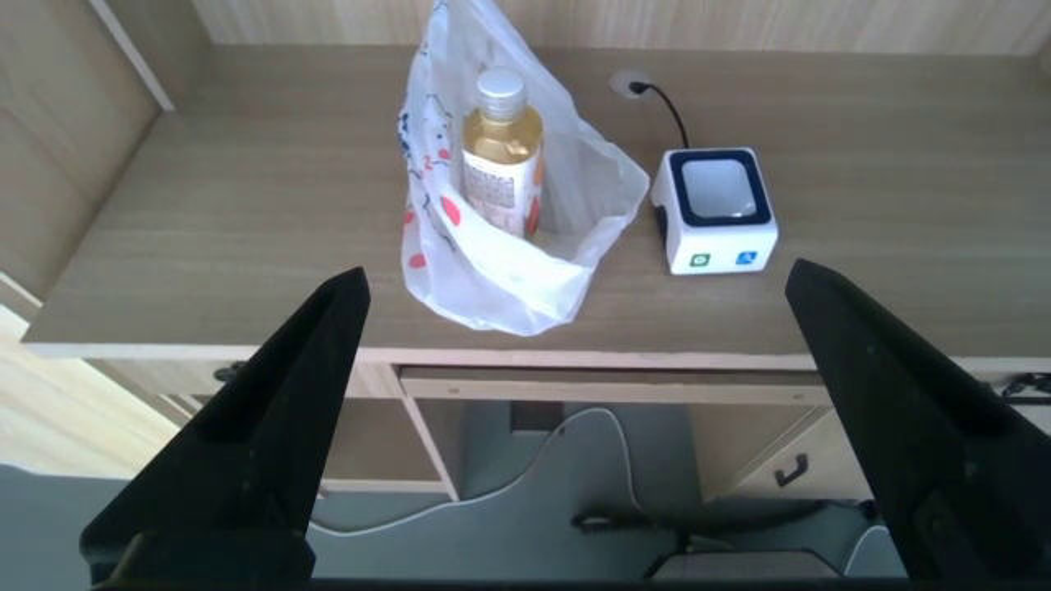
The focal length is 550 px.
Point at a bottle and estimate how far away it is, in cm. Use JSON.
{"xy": [501, 125], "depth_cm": 38.1}
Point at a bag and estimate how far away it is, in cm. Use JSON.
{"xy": [501, 281], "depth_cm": 40.5}
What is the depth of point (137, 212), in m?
0.518
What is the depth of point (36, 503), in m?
1.038
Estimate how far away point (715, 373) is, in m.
0.499
